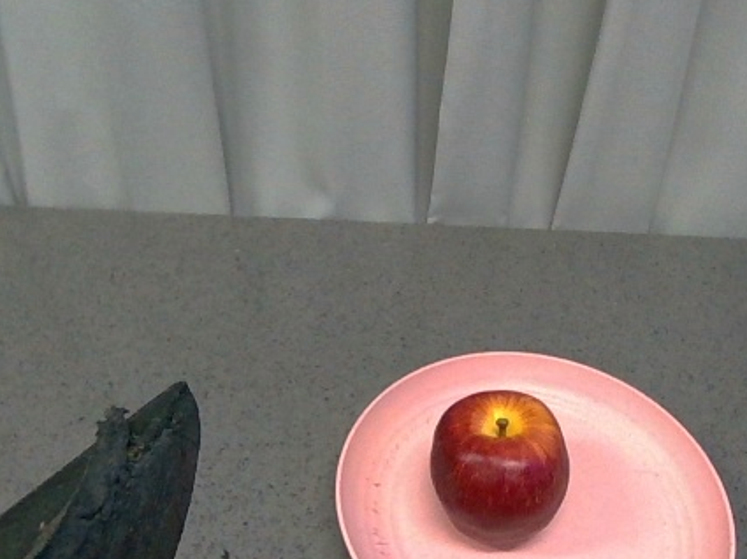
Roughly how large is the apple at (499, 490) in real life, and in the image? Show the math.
Physical size: about 8.4 cm
Opposite edges: (499, 391), (499, 545)
Size in pixels = 545 - 391 = 154 px
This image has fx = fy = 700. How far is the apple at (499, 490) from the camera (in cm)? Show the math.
Distance from the camera = focal length * physical size / size in pixels = 700 * 8.4 / 154 = 38.2 cm
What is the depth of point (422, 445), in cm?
45.4
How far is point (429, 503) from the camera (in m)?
0.42
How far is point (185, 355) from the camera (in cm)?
53.2
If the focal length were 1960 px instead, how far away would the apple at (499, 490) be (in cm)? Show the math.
Distance from the camera = focal length * physical size / size in pixels = 1960 * 8.4 / 154 = 106.9 cm
